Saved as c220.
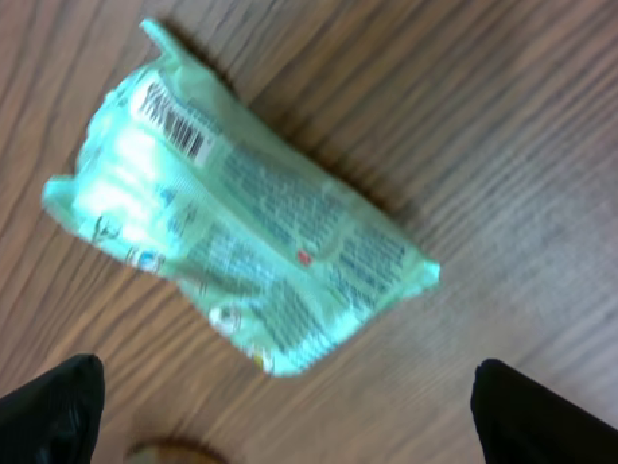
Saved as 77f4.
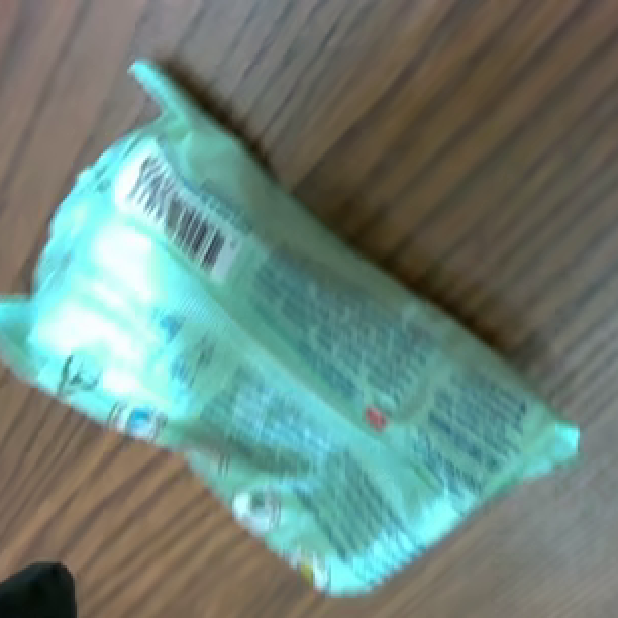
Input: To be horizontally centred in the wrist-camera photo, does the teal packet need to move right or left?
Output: right
